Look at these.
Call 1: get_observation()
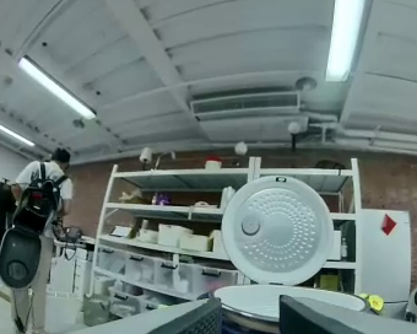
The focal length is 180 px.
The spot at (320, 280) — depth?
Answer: around 1.26m
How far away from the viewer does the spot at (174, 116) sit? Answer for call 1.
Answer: around 2.88m
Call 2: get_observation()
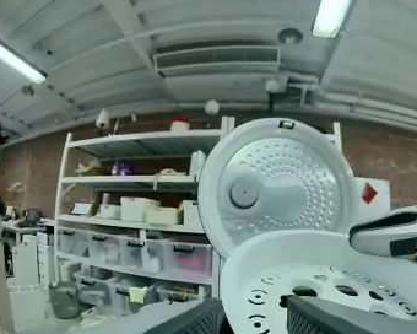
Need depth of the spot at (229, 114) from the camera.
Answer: around 2.38m
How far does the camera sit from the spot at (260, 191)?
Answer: around 0.27m
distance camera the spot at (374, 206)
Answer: around 1.17m
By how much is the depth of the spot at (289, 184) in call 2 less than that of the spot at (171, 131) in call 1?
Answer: 3.02m
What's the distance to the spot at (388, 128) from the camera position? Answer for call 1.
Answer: around 1.91m
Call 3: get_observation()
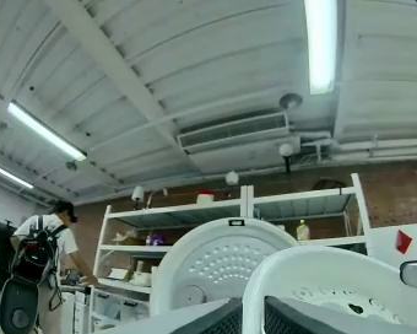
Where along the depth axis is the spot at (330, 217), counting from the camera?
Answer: around 1.69m
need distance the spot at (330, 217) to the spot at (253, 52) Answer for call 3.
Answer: around 1.82m
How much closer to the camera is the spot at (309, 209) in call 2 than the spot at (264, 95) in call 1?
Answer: 1.64m
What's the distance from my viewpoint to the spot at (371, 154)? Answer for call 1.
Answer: around 1.94m
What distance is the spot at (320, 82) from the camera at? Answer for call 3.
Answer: around 1.21m
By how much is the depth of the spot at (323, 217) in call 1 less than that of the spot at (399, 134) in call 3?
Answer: 1.36m
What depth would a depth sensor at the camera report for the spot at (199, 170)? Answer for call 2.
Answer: around 1.69m
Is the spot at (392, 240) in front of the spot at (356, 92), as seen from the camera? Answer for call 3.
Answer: yes
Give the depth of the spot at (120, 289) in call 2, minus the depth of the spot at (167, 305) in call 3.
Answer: 1.10m
